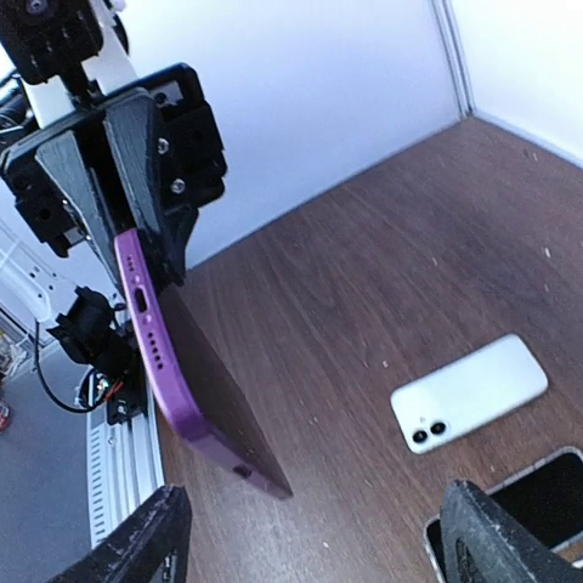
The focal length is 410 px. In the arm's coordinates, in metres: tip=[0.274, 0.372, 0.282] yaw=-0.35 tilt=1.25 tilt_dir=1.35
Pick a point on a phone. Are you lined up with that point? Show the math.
Phone: at (447, 403)
Where the gripper would land if it went straight down: (433, 581)
Offset right in the image ≈ 0.037 m
Offset up in the image ≈ 0.159 m
Image right, in the arm's axes = (cos(yaw), sin(yaw)) = (cos(-0.35), sin(-0.35)) = (0.939, -0.343)
Image up, in the arm's axes = (-sin(yaw), cos(yaw)) = (0.343, 0.939)
Move = offset right × image right + offset up × image up = 0.037 × (0.939, -0.343) + 0.159 × (0.343, 0.939) = (0.089, 0.137) m
Target = tip + move = (0.274, 0.372) + (0.089, 0.137) = (0.363, 0.509) m
Length of the move = √(0.089² + 0.137²) = 0.163 m
Lined up (within 0.02 m)? 0.163 ≥ 0.02, so no
